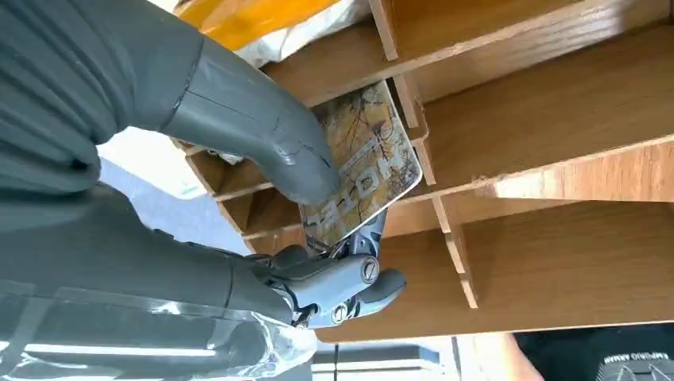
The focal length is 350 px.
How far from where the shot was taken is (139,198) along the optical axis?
1.789m
